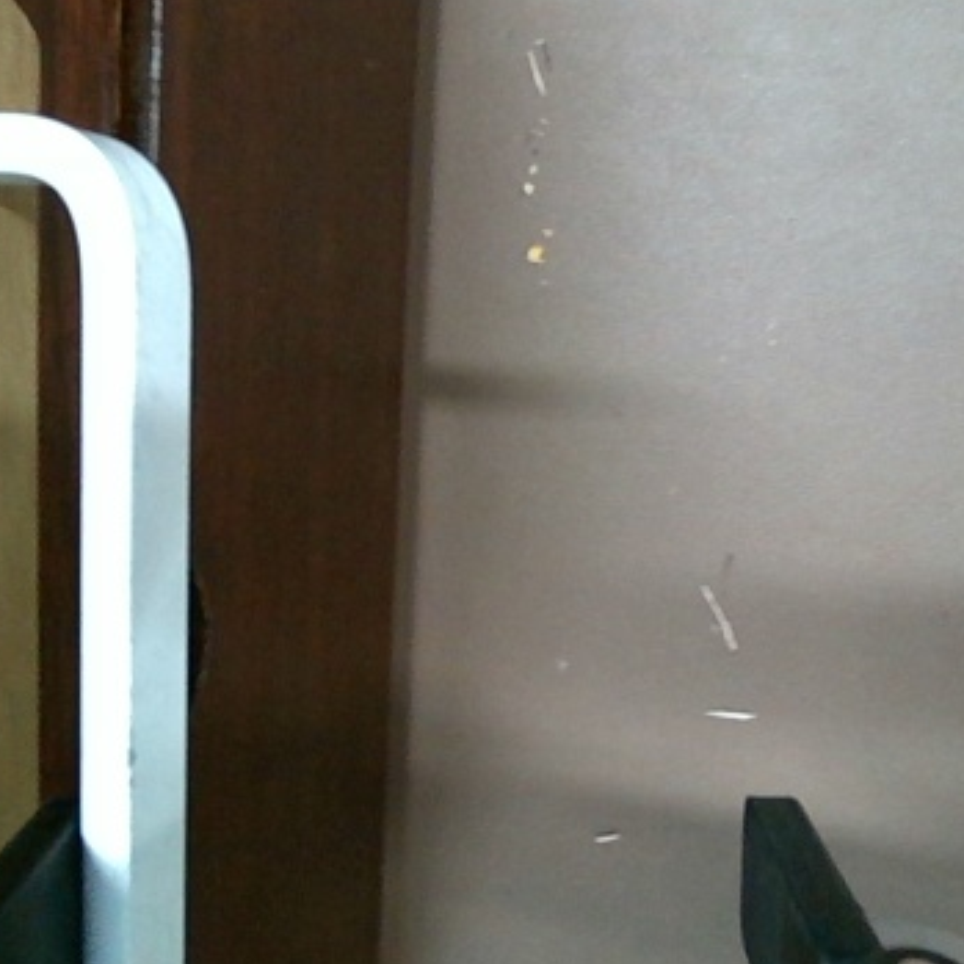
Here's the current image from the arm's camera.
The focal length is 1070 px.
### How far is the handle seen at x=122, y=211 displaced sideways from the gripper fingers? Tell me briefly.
Taken left-right from the claw, the handle seen at x=122, y=211 is located 0.035 m left.

